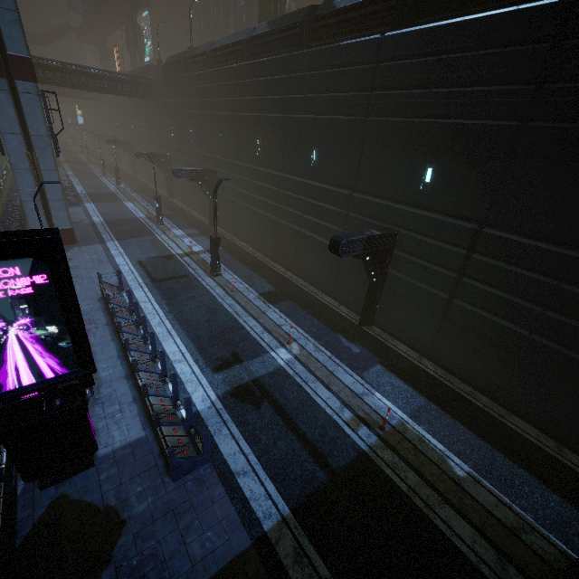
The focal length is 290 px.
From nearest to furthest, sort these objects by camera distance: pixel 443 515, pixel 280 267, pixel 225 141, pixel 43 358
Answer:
pixel 43 358 → pixel 443 515 → pixel 280 267 → pixel 225 141

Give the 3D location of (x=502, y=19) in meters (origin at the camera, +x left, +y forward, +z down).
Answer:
(-6.23, 8.46, -7.89)

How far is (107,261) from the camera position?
1808 cm

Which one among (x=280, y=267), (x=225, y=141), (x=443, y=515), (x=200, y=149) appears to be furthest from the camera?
(x=200, y=149)

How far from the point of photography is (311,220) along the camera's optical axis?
54.7 feet

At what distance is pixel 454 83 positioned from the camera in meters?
9.79

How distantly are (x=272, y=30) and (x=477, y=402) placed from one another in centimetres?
2160

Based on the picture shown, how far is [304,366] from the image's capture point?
11.6 metres

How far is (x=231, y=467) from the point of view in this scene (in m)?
7.80

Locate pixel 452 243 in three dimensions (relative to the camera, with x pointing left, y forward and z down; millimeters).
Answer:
(-6161, 10922, -1724)

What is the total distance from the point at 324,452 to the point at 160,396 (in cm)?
522

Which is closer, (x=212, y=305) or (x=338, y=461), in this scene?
(x=338, y=461)

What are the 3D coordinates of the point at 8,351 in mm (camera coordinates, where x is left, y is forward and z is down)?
(5242, 5402, 1156)

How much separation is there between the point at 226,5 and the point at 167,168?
2221 centimetres

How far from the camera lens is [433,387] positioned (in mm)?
11258

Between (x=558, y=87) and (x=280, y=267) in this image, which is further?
(x=280, y=267)

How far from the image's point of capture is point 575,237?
8352mm

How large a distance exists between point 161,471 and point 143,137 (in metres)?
44.8

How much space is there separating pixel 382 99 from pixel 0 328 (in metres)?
14.0

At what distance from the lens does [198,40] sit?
41.8 m

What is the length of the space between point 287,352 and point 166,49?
6721 cm

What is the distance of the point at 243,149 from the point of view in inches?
832

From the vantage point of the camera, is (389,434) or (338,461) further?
(389,434)
